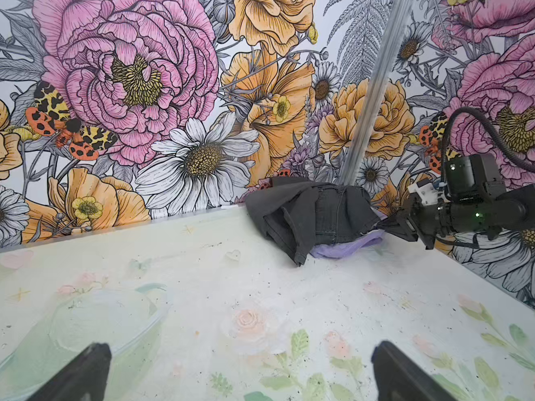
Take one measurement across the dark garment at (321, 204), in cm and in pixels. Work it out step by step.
True size ≈ 27.7 cm
Edges: (262, 234), (357, 187)
Size in pixels = √((357 - 262)² + (234 - 187)²) = 106 px
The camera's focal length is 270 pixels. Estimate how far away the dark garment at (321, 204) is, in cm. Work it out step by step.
Distance = focal length · true size / size in pixels = 270 · 27.7 / 106 = 70.6 cm
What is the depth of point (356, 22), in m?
0.75
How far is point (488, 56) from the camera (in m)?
0.62
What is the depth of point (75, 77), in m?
0.50
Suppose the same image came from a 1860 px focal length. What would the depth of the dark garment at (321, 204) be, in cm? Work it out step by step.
Distance = focal length · true size / size in pixels = 1860 · 27.7 / 106 = 486.1 cm
